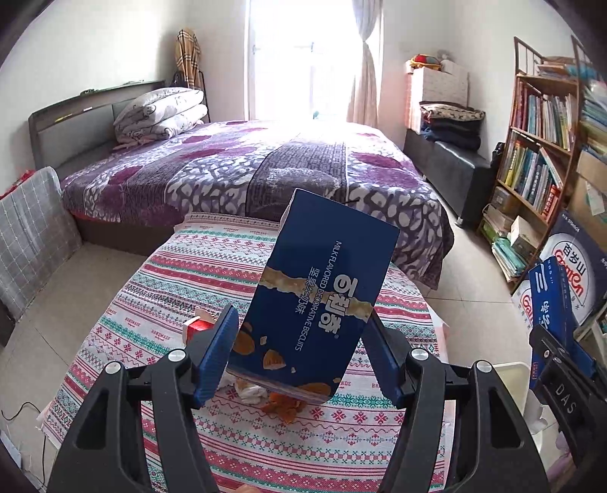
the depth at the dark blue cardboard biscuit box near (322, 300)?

0.102 meters

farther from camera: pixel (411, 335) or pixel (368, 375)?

pixel (411, 335)

